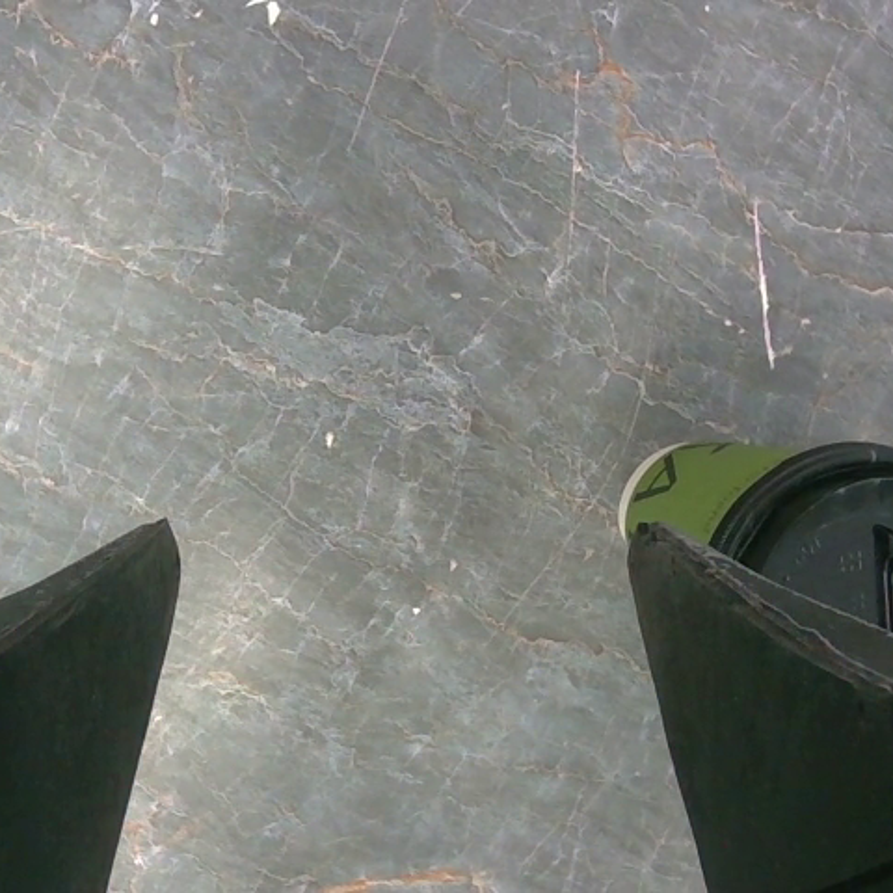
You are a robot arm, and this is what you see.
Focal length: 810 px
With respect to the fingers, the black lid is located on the right.
